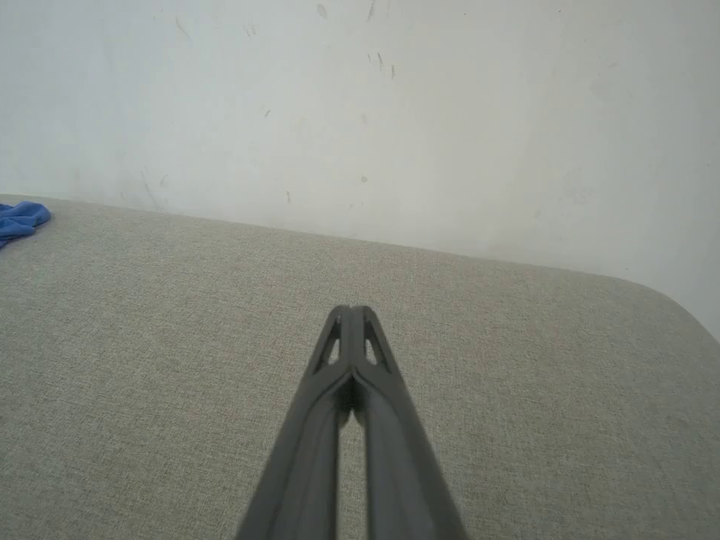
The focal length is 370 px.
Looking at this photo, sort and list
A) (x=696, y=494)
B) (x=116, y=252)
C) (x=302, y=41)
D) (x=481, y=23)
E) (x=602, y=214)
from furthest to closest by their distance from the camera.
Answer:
1. (x=602, y=214)
2. (x=302, y=41)
3. (x=481, y=23)
4. (x=116, y=252)
5. (x=696, y=494)

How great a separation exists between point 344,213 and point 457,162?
0.19 m

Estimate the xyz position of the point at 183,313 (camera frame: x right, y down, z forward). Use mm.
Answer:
(-155, 39, 321)

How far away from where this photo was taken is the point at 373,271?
0.42 meters

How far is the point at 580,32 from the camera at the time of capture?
426 millimetres

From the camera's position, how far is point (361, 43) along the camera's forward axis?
471 millimetres

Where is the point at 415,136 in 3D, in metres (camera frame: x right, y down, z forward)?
(0.077, -0.189, 0.524)

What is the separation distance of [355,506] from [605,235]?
0.54 m

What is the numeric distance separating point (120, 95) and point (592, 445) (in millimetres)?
734

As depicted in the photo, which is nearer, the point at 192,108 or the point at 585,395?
the point at 585,395

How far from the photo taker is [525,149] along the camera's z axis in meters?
0.51

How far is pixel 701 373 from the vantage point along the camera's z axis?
0.35 meters

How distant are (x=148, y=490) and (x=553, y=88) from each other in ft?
1.87

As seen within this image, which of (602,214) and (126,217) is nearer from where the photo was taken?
(126,217)

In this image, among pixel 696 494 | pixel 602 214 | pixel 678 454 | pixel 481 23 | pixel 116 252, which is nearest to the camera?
pixel 696 494

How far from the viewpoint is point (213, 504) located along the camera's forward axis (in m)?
0.21

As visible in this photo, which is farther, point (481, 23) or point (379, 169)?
point (379, 169)

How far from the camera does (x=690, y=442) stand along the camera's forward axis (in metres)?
0.28

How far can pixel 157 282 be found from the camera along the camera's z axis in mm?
356

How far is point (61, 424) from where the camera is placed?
0.23 meters

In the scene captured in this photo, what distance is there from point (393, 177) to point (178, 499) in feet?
1.55

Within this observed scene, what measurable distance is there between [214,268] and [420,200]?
0.33 m

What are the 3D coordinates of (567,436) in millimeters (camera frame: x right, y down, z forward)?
(148, 119, 265)
